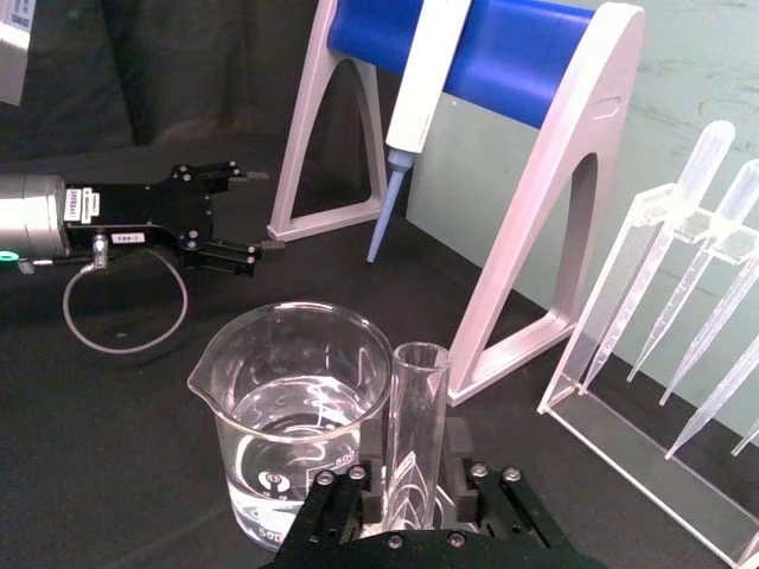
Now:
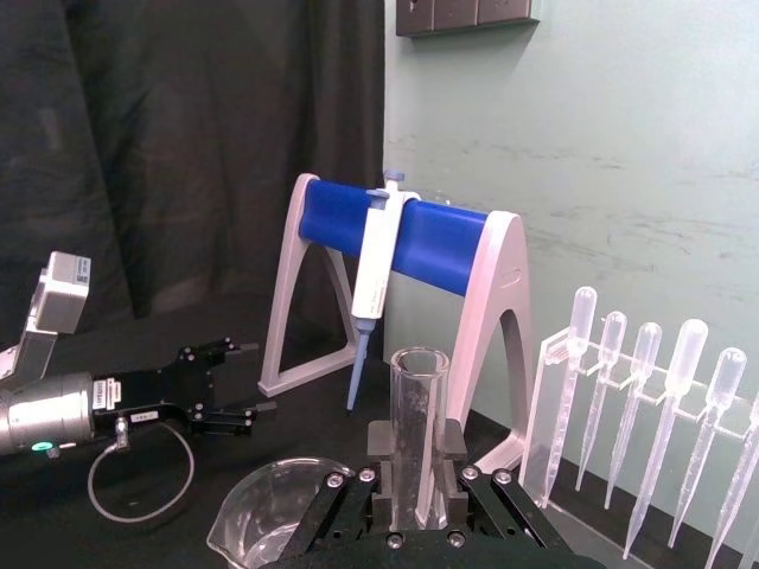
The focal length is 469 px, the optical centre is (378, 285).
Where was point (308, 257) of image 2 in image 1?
[334, 99]
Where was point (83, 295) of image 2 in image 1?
[21, 47]
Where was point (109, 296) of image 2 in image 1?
[105, 115]
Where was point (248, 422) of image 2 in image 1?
[251, 259]
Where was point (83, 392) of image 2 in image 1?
[50, 198]
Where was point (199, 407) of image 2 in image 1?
[194, 234]
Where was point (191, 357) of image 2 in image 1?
[187, 177]
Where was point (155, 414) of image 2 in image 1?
[141, 237]
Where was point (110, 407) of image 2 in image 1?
[86, 220]
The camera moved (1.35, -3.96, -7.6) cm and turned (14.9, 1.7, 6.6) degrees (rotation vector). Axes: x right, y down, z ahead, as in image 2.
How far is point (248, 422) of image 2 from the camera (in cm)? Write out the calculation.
Same point in image 1: (251, 259)
Lens distortion: small
Without the rotation = (251, 259) rotated by (-14.9, -1.7, -6.6) degrees = (238, 399)
Disparity in y = 399 - 422 = -23 px
Pixels from centre = 399 - 285 = 114 px
Depth = (focal length * move down - pixels from centre * move ahead) / disparity = (469 * (-3.96) - 114 * (-7.6)) / (-23) = (-1857.24 - (-866.4)) / (-23) = -990.84 / (-23) = 43.1 cm
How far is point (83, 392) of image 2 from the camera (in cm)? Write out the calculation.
Same point in image 1: (50, 198)
Lens distortion: small
Without the rotation = (50, 198) rotated by (-14.9, -1.7, -6.6) degrees = (29, 360)
Disparity in x = 29 - 83 = -54 px
Pixels from centre = 29 - 378 = -349 px
Depth = (focal length * move right - pixels from centre * move ahead) / disparity = (469 * 1.35 - (-349) * (-7.6)) / (-54) = (633.15 - 2652.4) / (-54) = -2019.25 / (-54) = 37.4 cm
